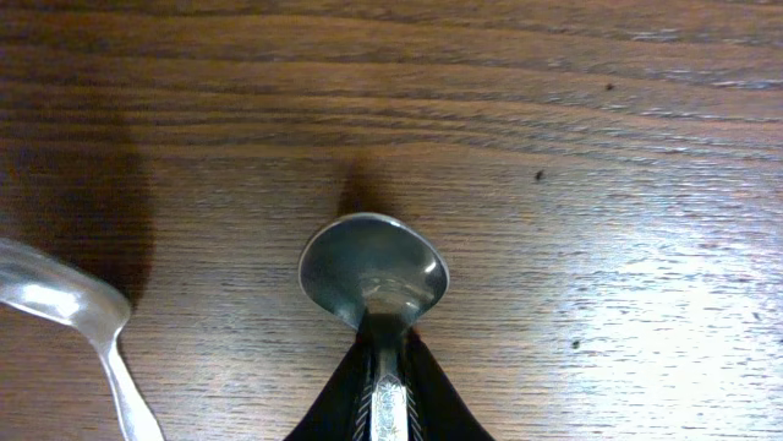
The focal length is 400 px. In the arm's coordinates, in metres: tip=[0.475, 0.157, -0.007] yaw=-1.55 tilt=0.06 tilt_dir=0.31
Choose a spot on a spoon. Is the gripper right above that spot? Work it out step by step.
Spoon: at (47, 288)
Where the gripper would land: (389, 361)
Offset right in the picture ~ -0.070 m
Offset up in the picture ~ 0.024 m
Picture right, in the arm's axes = (cos(yaw), sin(yaw)) = (cos(-1.55), sin(-1.55)) = (0.021, -1.000)
Picture up, in the arm's axes = (-sin(yaw), cos(yaw)) = (1.000, 0.021)
Move = offset right * picture right + offset up * picture up = -0.070 * (0.021, -1.000) + 0.024 * (1.000, 0.021) = (0.023, 0.071) m
Goal = tip + move = (0.475, 0.157) + (0.023, 0.071) = (0.498, 0.228) m
Distance to move = sqrt(0.023**2 + 0.071**2) = 0.075 m
Lined up (within 0.02 m)? 0.075 >= 0.02, so no
